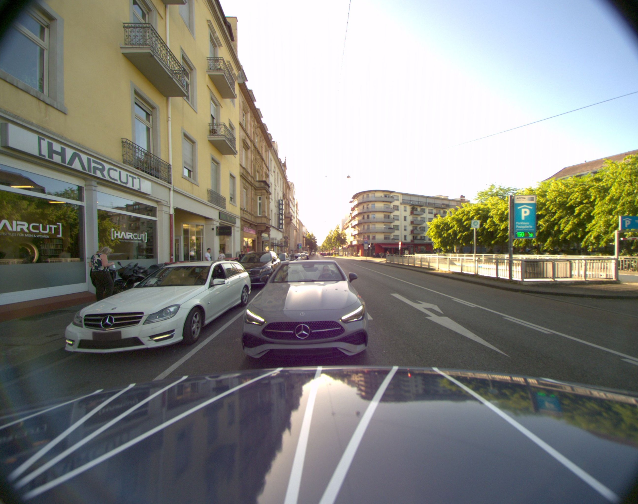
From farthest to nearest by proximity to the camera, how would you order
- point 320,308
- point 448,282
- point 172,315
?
point 448,282 → point 172,315 → point 320,308

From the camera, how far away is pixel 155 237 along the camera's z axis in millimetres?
9528

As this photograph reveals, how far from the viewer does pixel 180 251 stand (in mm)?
13388

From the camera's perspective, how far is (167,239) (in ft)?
32.6

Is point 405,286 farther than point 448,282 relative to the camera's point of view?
No

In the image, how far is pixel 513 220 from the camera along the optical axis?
1026cm

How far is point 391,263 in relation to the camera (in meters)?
26.4

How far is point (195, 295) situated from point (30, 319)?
440 cm

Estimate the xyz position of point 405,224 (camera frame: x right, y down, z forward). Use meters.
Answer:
(24.73, -8.76, 64.89)

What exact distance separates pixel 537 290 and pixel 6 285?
16.0 m

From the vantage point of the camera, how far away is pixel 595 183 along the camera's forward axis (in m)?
16.3

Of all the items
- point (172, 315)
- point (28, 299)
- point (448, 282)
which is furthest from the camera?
point (448, 282)

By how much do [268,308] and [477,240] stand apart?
3184 centimetres

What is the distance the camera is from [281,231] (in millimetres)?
39931

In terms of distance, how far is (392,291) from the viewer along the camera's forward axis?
913 centimetres

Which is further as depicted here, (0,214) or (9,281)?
(0,214)

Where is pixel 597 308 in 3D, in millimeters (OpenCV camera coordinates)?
(8108, 1588, 6562)

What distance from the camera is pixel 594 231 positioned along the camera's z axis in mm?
14793

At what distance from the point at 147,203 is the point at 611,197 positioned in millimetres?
26703

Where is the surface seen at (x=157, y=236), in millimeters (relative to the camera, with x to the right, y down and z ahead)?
(-6933, -751, 9570)

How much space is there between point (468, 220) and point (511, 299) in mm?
24828

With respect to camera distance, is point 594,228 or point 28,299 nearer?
point 28,299

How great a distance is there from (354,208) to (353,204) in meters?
4.45
